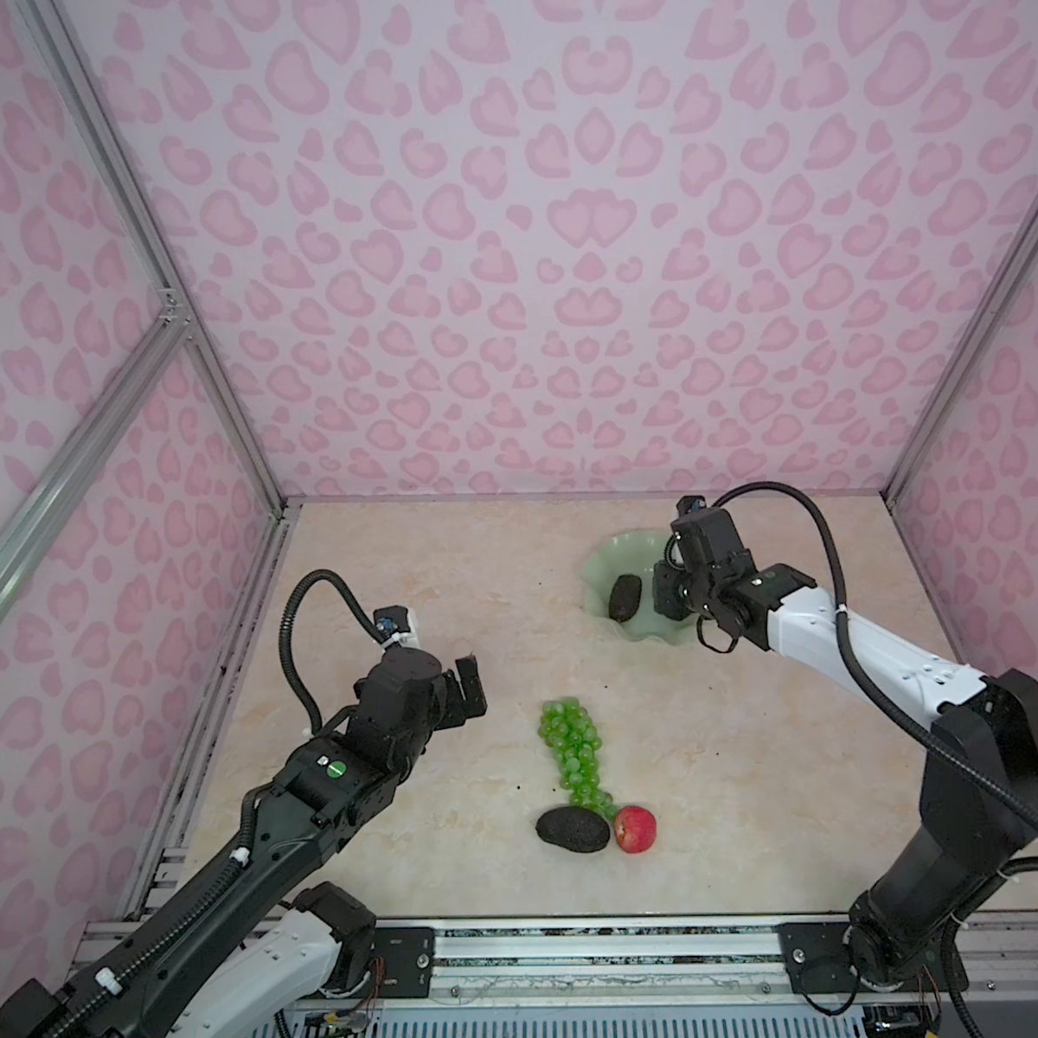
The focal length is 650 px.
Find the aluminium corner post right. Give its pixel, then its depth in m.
(1019, 258), 0.891 m
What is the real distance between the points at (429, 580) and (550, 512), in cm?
26.7
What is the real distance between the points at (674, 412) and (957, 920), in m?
0.81
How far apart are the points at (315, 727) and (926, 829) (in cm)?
52.7
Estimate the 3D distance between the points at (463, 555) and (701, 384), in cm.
50.1
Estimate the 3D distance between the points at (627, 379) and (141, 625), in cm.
81.9
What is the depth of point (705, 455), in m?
1.20
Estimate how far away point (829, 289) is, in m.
0.96
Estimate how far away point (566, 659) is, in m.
1.01
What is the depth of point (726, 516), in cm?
69.0
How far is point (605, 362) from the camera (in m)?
1.05
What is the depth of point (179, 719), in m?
0.98
